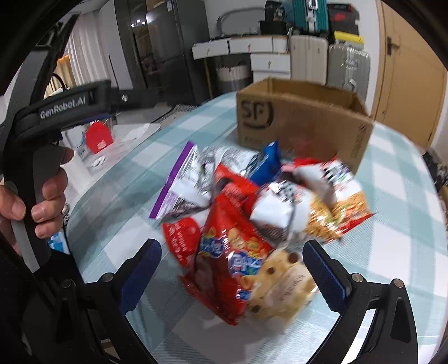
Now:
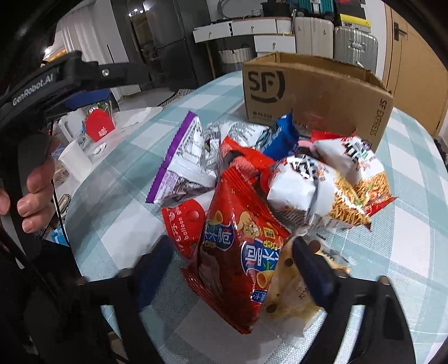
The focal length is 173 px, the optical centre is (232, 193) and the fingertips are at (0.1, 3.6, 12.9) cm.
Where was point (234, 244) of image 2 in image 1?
[224, 253]
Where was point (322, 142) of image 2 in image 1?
[303, 167]
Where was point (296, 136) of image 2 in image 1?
[280, 162]
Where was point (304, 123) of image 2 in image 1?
[291, 148]
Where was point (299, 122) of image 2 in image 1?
[286, 147]
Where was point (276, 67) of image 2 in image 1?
[266, 97]
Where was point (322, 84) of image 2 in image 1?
[307, 113]
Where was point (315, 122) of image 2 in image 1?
[301, 146]
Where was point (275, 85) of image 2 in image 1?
[264, 113]
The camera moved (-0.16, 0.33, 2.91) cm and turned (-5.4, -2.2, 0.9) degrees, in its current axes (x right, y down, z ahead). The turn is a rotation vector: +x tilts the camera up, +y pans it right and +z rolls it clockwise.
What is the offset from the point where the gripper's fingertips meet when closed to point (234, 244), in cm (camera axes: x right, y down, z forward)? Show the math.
In image 1: (224, 253)
Lens distortion: small
Corrected for the turn = (224, 253) rotated by (5.4, 2.2, -0.9) degrees = (232, 235)
Shift in y = 235 - 244 = -9 px, too small to triangulate
Depth by eye ~ 9.3 cm
Right of the camera = (x - centre x) * depth / focal length = (234 - 232) * 9.3 / 173 = 0.1 cm
Down from the camera = (y - centre y) * depth / focal length = (244 - 193) * 9.3 / 173 = 2.7 cm
Offset = (right, down, depth) - fingertips = (0.1, 2.7, 9.3) - (0.1, 3.6, 12.9) = (0.0, -0.9, -3.6) cm
Would the fingertips close on that exact spot? maybe
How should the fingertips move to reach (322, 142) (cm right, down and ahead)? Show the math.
In image 1: (303, 167)
Lens distortion: too large to triangulate
Depth by eye ~ 14.8 cm
Right of the camera ~ 8.9 cm
Down from the camera ~ -5.1 cm
Offset = (right, down, depth) - fingertips = (8.9, -5.1, 14.8) - (0.1, 3.6, 12.9) = (8.8, -8.7, 1.9) cm
Would the fingertips close on that exact spot? no
